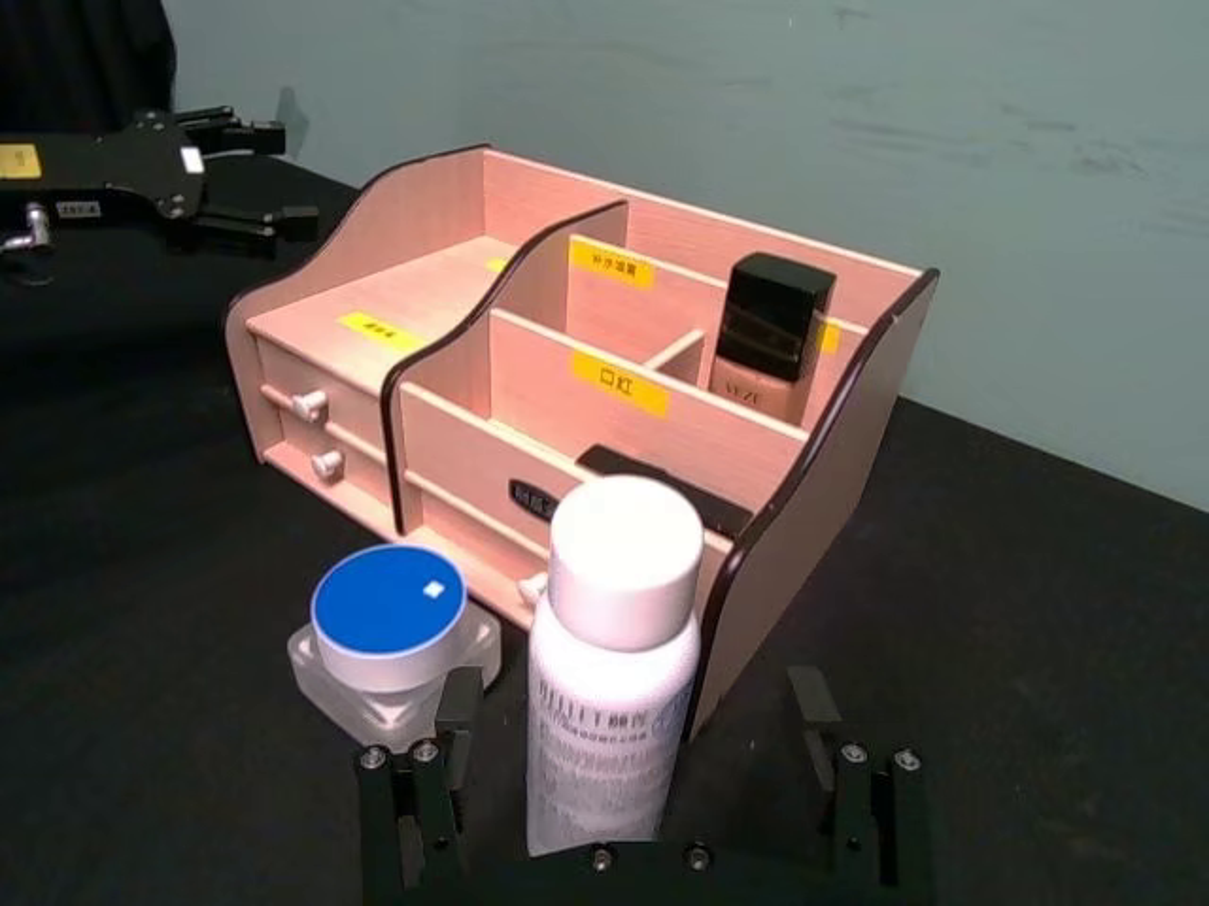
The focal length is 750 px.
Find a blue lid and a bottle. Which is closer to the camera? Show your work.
Blue lid: at (388, 599), depth ≈ 26.3 cm
Bottle: at (614, 640), depth ≈ 16.8 cm
Comparison: 16.8 < 26.3
Closer to the camera: bottle
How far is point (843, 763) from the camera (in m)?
0.135
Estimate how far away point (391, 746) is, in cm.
25.5
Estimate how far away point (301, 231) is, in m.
0.401
